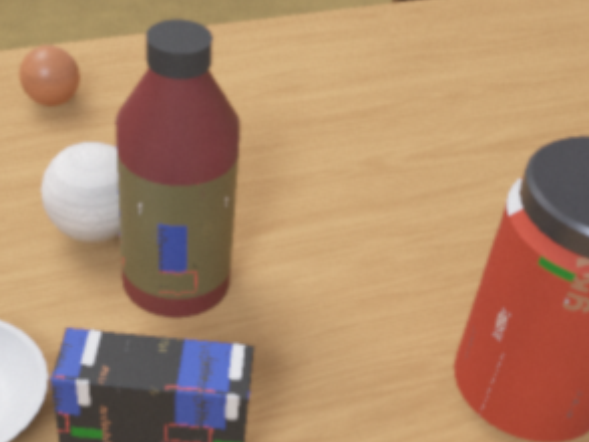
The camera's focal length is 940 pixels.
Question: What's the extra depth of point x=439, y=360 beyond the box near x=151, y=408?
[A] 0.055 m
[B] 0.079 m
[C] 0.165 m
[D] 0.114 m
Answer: D

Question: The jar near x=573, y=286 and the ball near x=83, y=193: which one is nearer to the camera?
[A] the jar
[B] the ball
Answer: A

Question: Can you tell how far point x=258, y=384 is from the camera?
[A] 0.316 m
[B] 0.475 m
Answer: B

